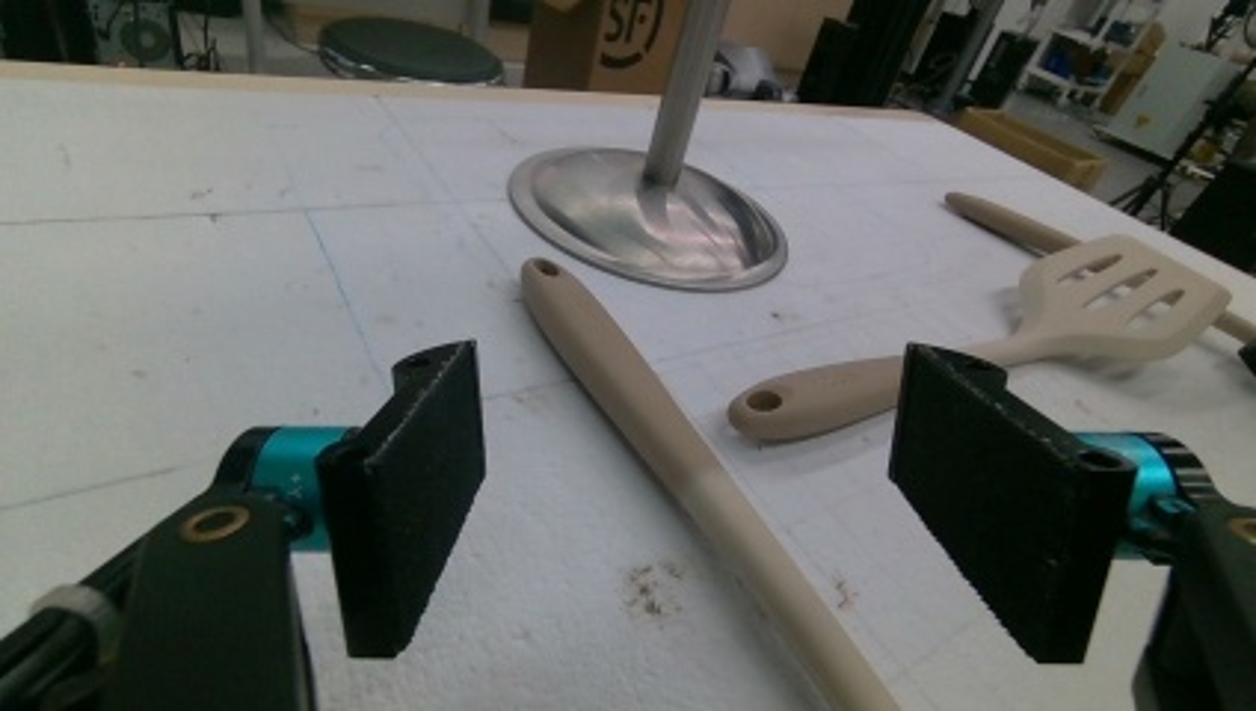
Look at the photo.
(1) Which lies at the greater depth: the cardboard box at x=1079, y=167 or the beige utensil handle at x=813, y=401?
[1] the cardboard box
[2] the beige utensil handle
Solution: 1
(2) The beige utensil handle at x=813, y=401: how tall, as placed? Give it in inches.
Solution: 0.7 inches
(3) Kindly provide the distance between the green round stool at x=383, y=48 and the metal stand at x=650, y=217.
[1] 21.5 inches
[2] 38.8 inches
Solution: 2
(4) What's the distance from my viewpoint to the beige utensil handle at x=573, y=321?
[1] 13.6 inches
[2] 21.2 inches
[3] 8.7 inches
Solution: 3
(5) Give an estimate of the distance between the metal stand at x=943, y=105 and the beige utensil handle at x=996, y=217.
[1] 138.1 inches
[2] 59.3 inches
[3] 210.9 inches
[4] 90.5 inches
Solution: 1
